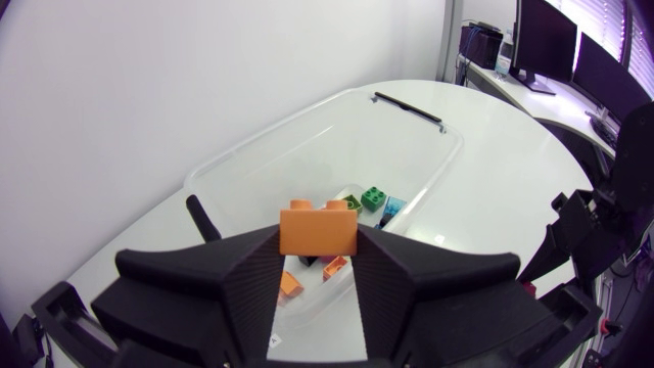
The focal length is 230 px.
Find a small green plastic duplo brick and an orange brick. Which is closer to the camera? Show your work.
Small green plastic duplo brick: at (373, 198), depth ≈ 37.0 cm
Orange brick: at (317, 230), depth ≈ 9.3 cm
Comparison: 9.3 < 37.0
Answer: orange brick
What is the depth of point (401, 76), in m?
0.964
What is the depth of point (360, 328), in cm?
24.5
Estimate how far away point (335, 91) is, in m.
0.705
